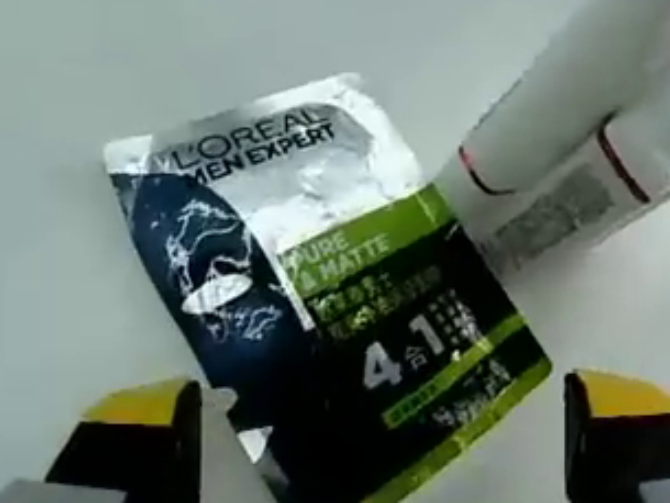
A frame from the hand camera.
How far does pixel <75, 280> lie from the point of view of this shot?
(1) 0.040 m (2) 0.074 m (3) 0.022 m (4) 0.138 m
(4) 0.138 m

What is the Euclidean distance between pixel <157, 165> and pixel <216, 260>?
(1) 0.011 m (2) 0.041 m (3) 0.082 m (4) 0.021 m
(2) 0.041 m

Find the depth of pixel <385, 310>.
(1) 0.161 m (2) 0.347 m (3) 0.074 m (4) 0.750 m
(1) 0.161 m

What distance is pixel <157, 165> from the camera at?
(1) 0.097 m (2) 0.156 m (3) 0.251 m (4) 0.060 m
(2) 0.156 m

